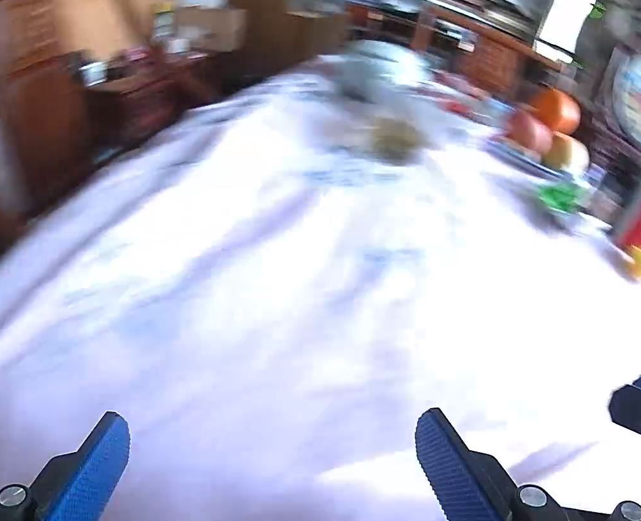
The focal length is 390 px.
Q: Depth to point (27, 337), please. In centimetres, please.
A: From the viewpoint of this photo, point (27, 337) is 15.4 cm away.
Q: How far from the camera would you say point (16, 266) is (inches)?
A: The camera is separated from point (16, 266) by 7.3 in.
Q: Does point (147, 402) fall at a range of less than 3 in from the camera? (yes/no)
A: no
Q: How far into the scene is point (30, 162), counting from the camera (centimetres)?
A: The camera sees point (30, 162) at a depth of 57.8 cm.
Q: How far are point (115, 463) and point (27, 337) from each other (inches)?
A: A string stretched from point (115, 463) to point (27, 337) would measure 4.5 in.
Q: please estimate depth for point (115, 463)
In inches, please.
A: From the viewpoint of this photo, point (115, 463) is 3.4 in away.
